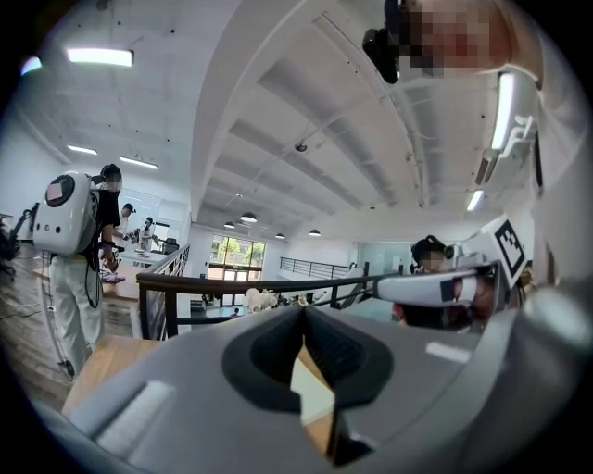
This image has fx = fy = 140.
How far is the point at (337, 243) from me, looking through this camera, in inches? Its depth is about 260.2 in.
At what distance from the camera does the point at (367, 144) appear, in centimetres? Roughly 252.0 cm from the viewpoint.
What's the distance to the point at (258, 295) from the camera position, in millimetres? 554 mm or so.
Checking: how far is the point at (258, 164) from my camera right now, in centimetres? The camera is 377.0 cm from the point at (258, 164).
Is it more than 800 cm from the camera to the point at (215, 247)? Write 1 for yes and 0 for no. 0
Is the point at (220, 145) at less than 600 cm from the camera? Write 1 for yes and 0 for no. 1
